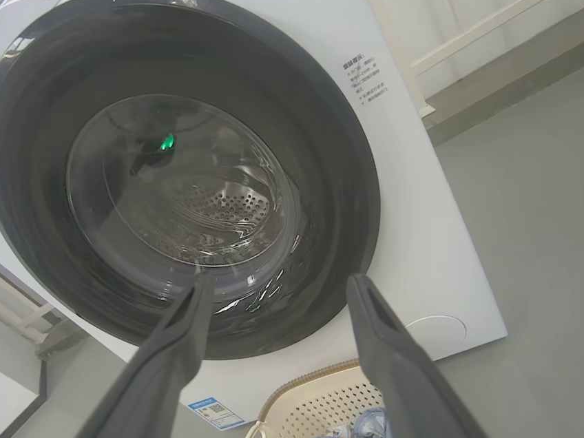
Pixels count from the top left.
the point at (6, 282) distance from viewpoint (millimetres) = 1407
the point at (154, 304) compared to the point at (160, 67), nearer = point at (160, 67)
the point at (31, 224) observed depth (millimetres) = 397
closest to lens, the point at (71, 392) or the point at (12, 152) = point at (12, 152)
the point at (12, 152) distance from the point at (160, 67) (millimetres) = 197
